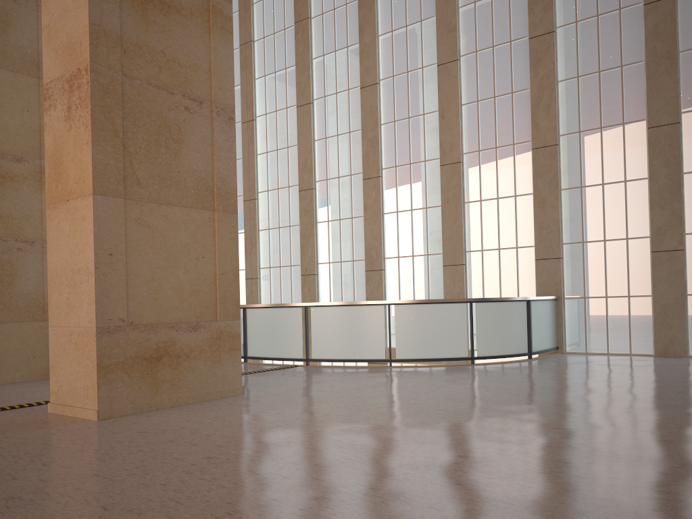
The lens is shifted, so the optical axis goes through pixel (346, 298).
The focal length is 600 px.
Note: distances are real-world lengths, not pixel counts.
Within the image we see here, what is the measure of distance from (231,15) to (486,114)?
425 inches

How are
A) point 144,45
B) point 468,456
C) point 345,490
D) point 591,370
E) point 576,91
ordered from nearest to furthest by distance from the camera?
point 345,490, point 468,456, point 144,45, point 591,370, point 576,91

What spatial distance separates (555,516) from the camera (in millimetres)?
4679

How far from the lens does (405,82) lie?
71.7 ft

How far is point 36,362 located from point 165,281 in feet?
22.5

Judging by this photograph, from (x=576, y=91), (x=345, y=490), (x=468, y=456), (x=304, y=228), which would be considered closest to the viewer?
(x=345, y=490)

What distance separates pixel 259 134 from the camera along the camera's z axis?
2641 centimetres

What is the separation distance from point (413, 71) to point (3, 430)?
1802 centimetres

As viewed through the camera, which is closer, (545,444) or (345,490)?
(345,490)

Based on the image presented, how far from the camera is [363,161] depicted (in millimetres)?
22832

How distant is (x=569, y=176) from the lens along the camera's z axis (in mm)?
18360

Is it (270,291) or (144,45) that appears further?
(270,291)

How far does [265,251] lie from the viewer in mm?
26241

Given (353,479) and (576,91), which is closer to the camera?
(353,479)

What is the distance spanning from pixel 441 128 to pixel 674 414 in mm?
14493

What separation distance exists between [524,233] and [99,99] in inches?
542

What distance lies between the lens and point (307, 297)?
2459cm

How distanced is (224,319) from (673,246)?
41.4 feet

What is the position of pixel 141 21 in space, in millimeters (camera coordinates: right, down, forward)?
(-3461, -4685, 10124)

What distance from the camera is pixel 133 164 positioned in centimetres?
993

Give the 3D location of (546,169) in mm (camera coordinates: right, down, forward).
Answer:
(6245, -4013, 18638)

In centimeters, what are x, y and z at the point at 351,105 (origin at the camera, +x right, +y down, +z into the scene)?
(22, -753, 2333)

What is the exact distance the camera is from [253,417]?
30.2ft
